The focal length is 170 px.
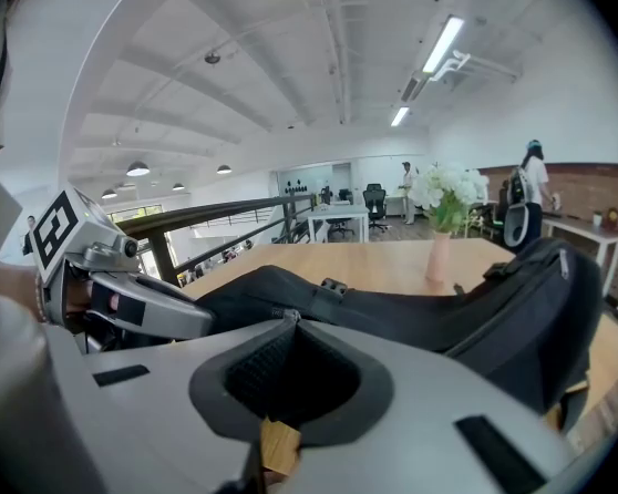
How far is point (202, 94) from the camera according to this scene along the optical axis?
7.614 feet

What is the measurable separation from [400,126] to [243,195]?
571.6cm

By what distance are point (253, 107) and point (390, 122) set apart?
4114 mm

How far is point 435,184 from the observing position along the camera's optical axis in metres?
0.276

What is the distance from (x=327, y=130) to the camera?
15.827 feet

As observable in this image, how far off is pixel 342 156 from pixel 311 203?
3067 mm

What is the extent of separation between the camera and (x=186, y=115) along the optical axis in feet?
9.272

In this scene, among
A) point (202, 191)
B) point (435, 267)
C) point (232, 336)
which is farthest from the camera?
point (202, 191)

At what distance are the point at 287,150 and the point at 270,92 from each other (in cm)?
221.0

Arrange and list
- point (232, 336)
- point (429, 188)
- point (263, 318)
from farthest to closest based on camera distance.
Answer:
point (429, 188) > point (263, 318) > point (232, 336)

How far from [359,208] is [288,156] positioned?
160.08 inches

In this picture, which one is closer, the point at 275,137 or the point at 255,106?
the point at 255,106

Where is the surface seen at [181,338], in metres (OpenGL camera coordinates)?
(-0.092, -0.069, -0.095)

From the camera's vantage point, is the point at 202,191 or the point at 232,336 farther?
the point at 202,191

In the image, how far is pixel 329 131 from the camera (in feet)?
15.839

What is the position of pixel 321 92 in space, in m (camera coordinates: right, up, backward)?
(0.377, 3.727, -3.146)

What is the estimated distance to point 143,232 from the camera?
42.6 cm

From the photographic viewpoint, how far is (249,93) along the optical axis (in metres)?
2.841

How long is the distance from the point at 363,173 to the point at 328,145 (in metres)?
1.484

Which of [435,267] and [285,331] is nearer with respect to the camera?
[285,331]

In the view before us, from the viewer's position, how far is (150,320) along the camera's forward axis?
8.1 centimetres

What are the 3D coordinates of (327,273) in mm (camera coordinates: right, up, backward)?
(57, -81, -519)

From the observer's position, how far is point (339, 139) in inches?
191.60
